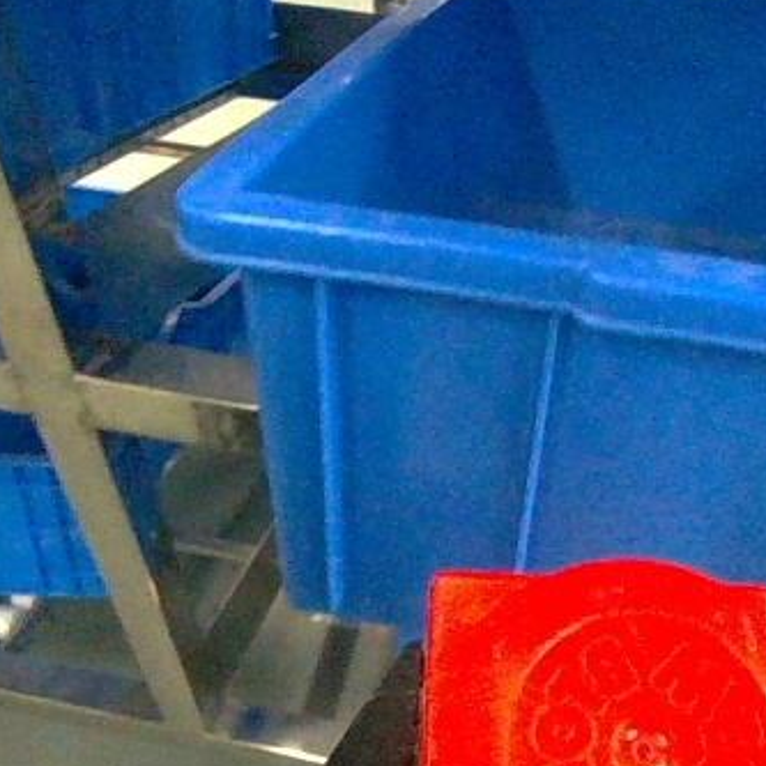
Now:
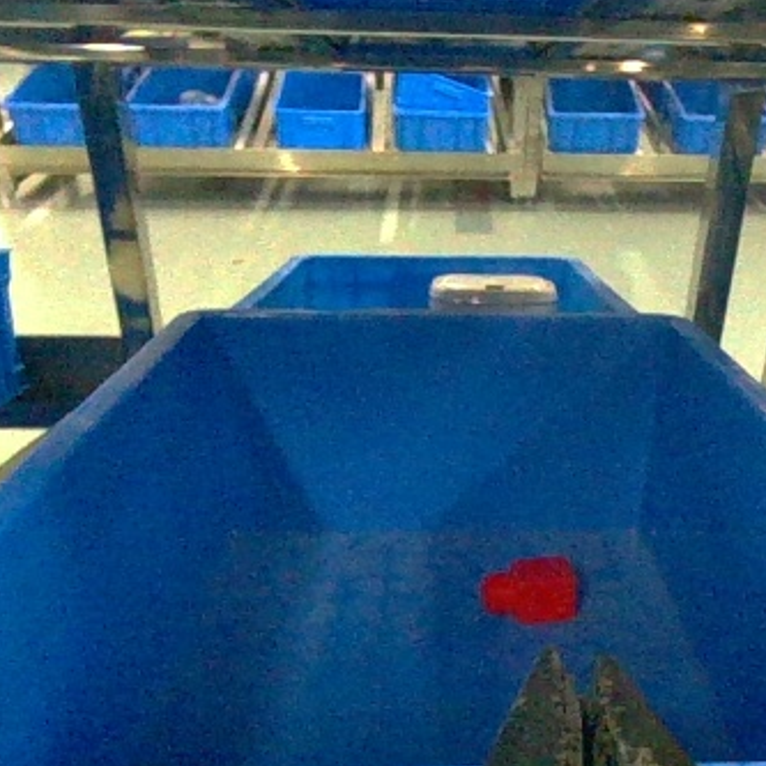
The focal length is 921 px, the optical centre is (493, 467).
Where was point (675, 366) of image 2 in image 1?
out of view
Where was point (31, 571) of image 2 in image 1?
[372, 126]
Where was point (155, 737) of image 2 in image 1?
hidden
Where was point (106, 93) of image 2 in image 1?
out of view
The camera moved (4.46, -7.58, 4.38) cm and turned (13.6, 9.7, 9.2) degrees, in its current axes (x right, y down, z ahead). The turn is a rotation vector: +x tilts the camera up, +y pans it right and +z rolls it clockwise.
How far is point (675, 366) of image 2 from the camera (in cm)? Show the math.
Same point in image 1: out of view, so can't triangulate
Depth by eye: about 63.4 cm
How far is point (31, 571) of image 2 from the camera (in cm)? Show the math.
Same point in image 1: (372, 126)
Lens distortion: small
Corrected for the turn = (372, 126) rotated by (-13.6, -9.7, -9.2) degrees = (184, 385)
Shift in y = 385 - 571 = -186 px
Pixels from centre = 385 - 467 = -82 px
Depth = (focal length * move down - pixels from centre * move ahead) / shift = (921 * (-7.58) - (-82) * 4.38) / (-186) = (-6981.18 - (-359.16)) / (-186) = -6622.02 / (-186) = 35.6 cm
